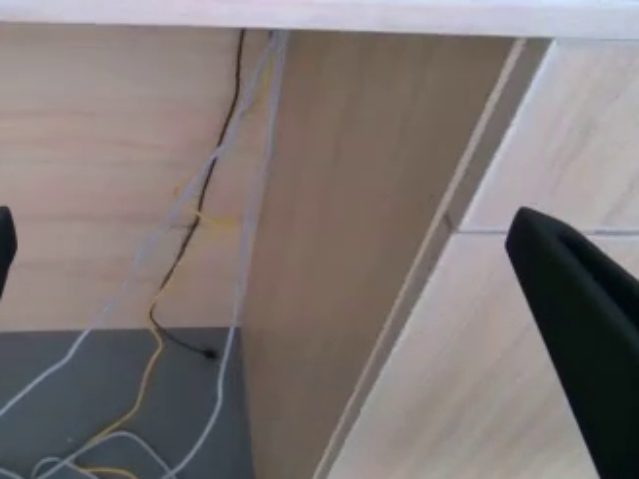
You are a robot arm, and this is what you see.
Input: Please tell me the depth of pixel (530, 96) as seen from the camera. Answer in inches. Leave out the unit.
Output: 12.7
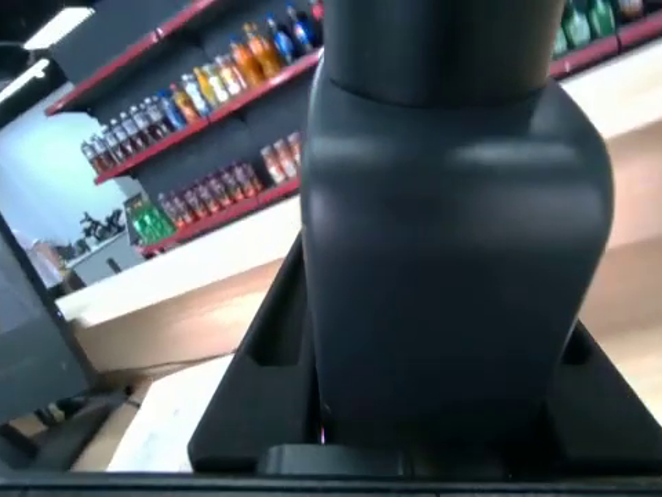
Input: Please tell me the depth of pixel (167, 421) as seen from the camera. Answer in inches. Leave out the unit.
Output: 17.4
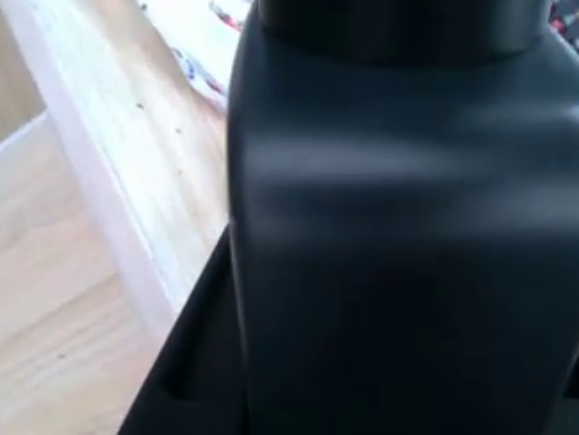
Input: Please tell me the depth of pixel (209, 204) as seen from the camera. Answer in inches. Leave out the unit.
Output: 14.4
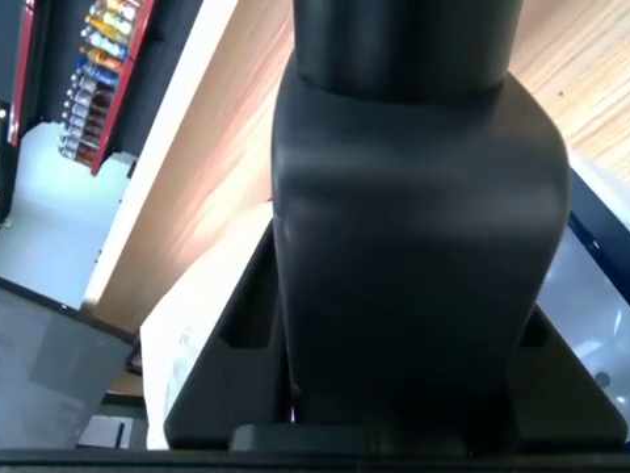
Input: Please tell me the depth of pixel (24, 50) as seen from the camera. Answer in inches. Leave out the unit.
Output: 69.6
